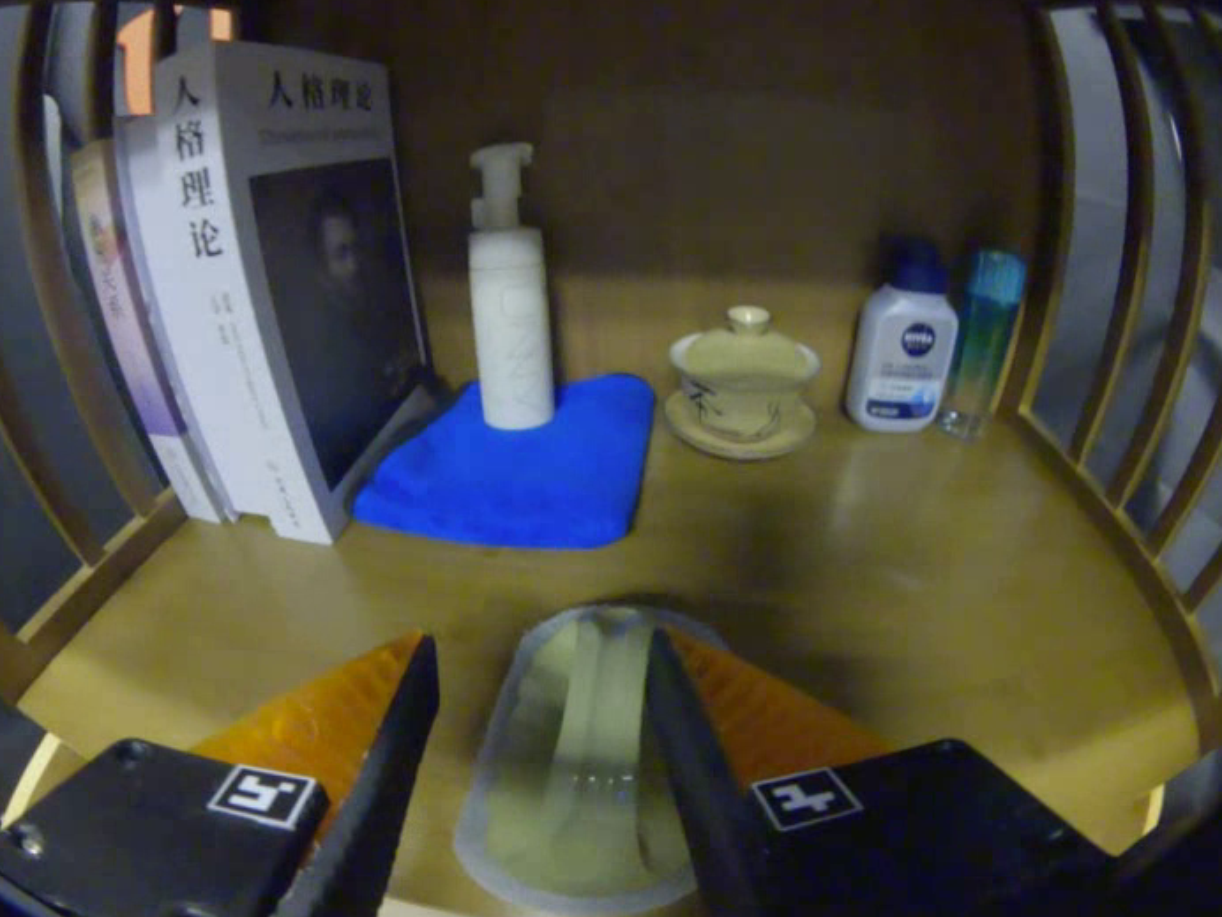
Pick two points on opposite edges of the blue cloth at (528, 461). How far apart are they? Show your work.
Real span ≈ 12.4 cm
Edges: (384, 461), (643, 461)
Apparent span = 643 - 384 = 259 px
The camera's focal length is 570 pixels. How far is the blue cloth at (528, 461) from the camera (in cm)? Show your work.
Depth = focal length · real span / apparent span = 570 · 12.4 / 259 = 27.3 cm
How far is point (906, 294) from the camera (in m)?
0.27
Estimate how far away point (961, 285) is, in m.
0.28
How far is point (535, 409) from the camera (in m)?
0.31
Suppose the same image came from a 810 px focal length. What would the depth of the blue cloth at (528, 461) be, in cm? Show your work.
Depth = focal length · real span / apparent span = 810 · 12.4 / 259 = 38.8 cm
